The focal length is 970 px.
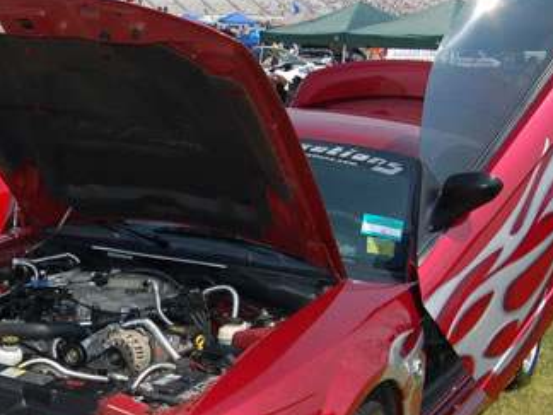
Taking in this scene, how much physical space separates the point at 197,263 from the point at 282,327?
813mm

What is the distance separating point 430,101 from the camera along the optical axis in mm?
3773

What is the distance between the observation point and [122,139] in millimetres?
3753

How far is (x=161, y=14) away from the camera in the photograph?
9.32ft

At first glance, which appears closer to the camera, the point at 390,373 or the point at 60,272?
the point at 390,373

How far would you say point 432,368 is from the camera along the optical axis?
13.4 feet

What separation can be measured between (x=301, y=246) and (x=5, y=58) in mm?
1273

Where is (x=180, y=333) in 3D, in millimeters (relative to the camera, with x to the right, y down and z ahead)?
(-340, 446, 3401)

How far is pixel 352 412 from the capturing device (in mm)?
2965

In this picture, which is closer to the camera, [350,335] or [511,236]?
[350,335]

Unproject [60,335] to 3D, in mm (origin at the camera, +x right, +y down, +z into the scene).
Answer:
(-756, 448, 3336)

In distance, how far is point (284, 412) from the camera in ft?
9.03

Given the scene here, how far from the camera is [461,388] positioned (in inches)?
168

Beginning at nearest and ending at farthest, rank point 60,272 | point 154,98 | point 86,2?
point 86,2, point 154,98, point 60,272

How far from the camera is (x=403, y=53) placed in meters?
36.9

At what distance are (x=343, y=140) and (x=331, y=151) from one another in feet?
0.36

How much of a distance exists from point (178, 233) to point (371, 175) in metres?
0.83

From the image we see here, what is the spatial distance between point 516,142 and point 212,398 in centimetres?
183

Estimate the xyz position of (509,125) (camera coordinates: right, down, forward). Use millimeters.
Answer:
(907, -316, 4001)

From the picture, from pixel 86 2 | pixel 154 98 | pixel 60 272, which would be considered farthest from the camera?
pixel 60 272

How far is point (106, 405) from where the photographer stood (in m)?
2.72

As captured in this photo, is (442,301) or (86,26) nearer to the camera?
(86,26)

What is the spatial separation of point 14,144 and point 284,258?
1263mm
